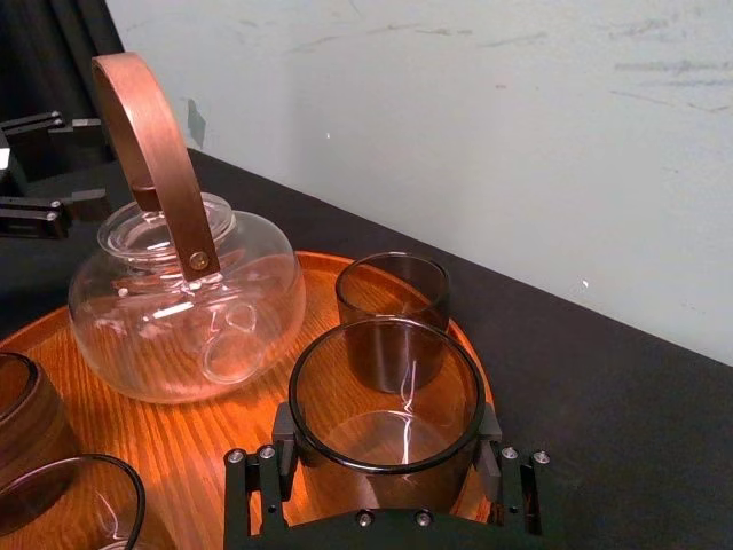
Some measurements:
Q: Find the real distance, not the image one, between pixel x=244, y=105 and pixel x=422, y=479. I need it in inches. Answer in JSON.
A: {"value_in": 23.2}
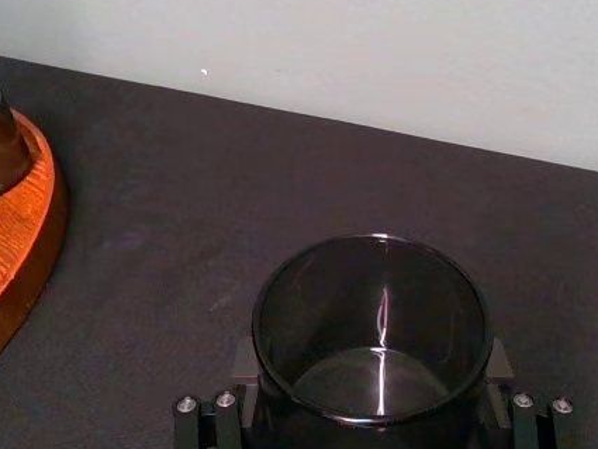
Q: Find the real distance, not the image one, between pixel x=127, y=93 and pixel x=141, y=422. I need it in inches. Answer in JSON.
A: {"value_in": 11.3}
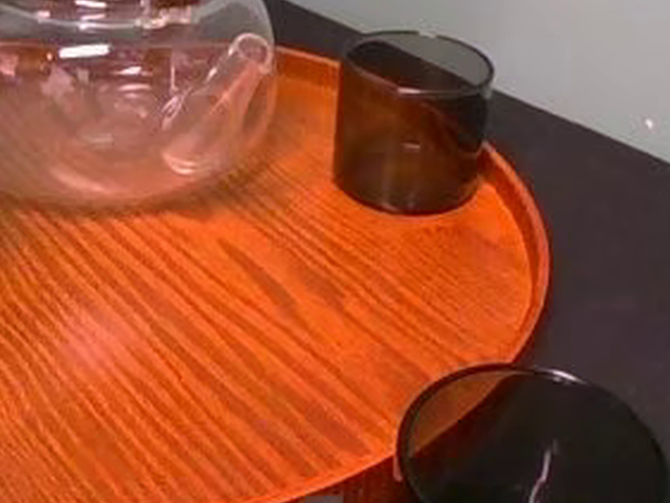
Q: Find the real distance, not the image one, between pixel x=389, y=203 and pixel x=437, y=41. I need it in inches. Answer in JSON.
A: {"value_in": 3.1}
